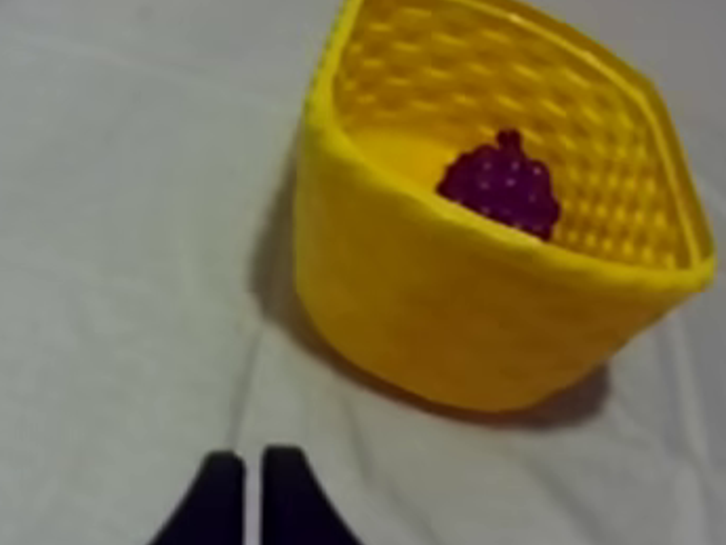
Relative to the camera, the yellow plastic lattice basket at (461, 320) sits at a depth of 30.3 centimeters.
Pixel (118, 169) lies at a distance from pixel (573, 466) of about 26.0 centimeters.
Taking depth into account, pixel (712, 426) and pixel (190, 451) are 27.4 centimeters apart.
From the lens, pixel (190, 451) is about 29.7 centimeters away.
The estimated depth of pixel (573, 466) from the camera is 35.5 centimeters.
